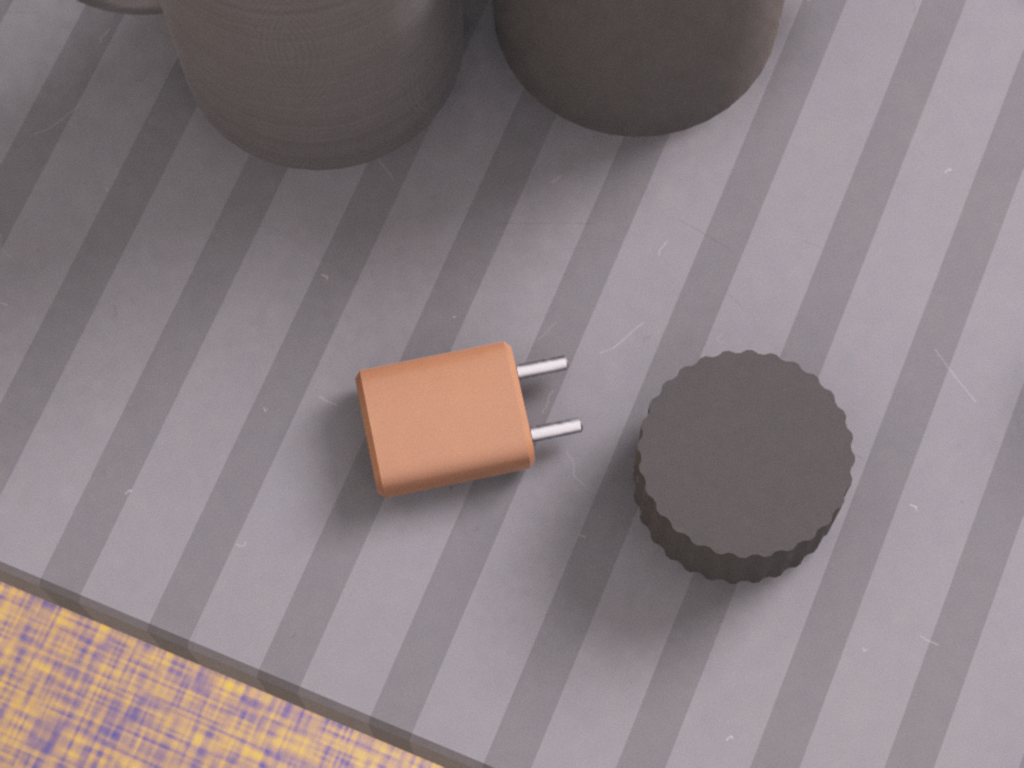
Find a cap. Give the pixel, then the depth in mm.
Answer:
(742, 466), 587 mm

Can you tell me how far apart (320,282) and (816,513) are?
16.2cm

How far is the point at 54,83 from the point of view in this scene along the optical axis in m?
0.658

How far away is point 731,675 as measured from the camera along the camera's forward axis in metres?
0.600

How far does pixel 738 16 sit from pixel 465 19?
0.103m

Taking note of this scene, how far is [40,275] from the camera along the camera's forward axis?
2.097 ft

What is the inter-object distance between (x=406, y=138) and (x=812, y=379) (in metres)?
0.145

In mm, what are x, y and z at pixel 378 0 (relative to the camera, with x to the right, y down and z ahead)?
(-35, -99, 563)

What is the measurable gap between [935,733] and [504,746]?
118 mm

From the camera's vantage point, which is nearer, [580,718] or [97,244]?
[580,718]

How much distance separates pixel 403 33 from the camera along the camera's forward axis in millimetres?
589

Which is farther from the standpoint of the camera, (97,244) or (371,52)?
(97,244)

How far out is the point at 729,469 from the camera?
58.7 centimetres

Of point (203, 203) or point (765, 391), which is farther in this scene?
point (203, 203)

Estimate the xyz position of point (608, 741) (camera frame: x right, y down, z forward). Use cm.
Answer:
(2.6, 9.8, 59.5)

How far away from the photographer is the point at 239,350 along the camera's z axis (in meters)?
0.631

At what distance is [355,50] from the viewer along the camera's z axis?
1.908ft

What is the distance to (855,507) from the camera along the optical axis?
615 millimetres
